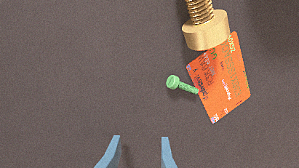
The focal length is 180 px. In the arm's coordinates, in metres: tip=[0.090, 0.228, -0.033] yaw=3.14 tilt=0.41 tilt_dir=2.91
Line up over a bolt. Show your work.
Bolt: at (175, 83)
Spot straight below the gripper: (133, 128)
Error right in the image ≈ 0.033 m
Error up in the image ≈ 0.046 m
Image right, in the arm's axes = (cos(yaw), sin(yaw)) = (cos(3.14), sin(3.14)) = (-1.000, 0.002)
Image up, in the arm's axes = (-sin(yaw), cos(yaw)) = (-0.002, -1.000)
Move = error right × image right + error up × image up = 0.033 × (-1.000, 0.002) + 0.046 × (-0.002, -1.000) = (-0.033, -0.046) m
New position = tip + move = (0.090, 0.228) + (-0.033, -0.046) = (0.057, 0.182) m
Distance to move = √((-0.033)² + (-0.046)²) = 0.057 m
Lined up before moving (within 0.02 m)? 0.057 ≥ 0.02, so no
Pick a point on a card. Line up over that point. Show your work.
Card: at (220, 78)
Spot straight below the gripper: (133, 128)
Error right in the image ≈ 0.088 m
Error up in the image ≈ 0.037 m
Image right, in the arm's axes = (cos(yaw), sin(yaw)) = (cos(3.14), sin(3.14)) = (-1.000, 0.002)
Image up, in the arm's axes = (-sin(yaw), cos(yaw)) = (-0.002, -1.000)
Move = error right × image right + error up × image up = 0.088 × (-1.000, 0.002) + 0.037 × (-0.002, -1.000) = (-0.088, -0.037) m
New position = tip + move = (0.090, 0.228) + (-0.088, -0.037) = (0.002, 0.191) m
Distance to move = √((-0.088)² + (-0.037)²) = 0.095 m
Lined up before moving (within 0.02 m)? 0.095 ≥ 0.02, so no
